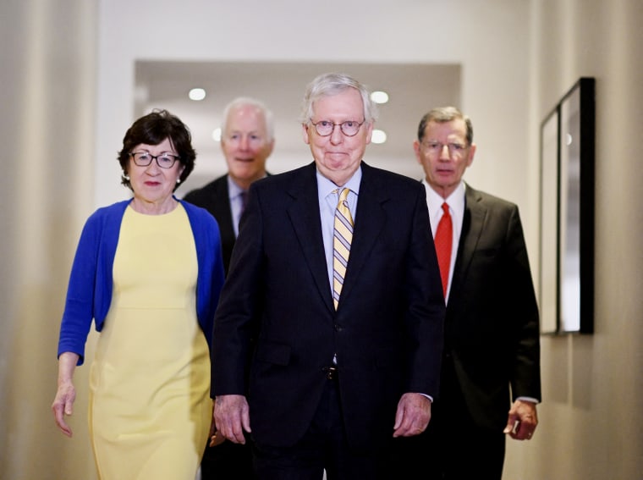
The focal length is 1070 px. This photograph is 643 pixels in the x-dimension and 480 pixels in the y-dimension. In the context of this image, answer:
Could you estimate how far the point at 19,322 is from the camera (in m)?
5.08

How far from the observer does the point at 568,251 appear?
5.35m

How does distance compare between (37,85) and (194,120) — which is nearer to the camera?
(37,85)

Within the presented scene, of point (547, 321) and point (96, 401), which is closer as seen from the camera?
point (96, 401)

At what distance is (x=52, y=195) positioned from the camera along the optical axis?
5820 millimetres

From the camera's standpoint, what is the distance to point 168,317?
3.60 meters

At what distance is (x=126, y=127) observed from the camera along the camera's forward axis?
7.03 meters

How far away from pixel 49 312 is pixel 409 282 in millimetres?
3020

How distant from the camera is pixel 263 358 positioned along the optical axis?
3148 millimetres

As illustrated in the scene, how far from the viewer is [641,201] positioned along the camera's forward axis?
3973 millimetres

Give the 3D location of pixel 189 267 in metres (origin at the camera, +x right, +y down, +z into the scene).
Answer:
(-0.45, 0.09, 3.68)

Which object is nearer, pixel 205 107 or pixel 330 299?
pixel 330 299

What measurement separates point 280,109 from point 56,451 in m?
4.81

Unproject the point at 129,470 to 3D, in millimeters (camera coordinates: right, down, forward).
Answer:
(-627, 753, 3508)

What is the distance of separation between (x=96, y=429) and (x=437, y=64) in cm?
425

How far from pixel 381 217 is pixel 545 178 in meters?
3.20

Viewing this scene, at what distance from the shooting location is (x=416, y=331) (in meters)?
3.16

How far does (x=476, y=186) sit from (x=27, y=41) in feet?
9.80

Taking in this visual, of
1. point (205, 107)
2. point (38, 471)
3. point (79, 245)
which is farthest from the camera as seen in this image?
point (205, 107)

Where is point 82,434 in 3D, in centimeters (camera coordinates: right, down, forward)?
(-147, 120, 659)

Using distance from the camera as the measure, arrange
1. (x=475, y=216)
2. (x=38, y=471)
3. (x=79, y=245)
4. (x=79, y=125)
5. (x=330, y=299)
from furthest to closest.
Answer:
(x=79, y=125)
(x=38, y=471)
(x=475, y=216)
(x=79, y=245)
(x=330, y=299)

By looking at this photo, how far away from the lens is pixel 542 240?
6.27 m

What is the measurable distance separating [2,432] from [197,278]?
1.61 m
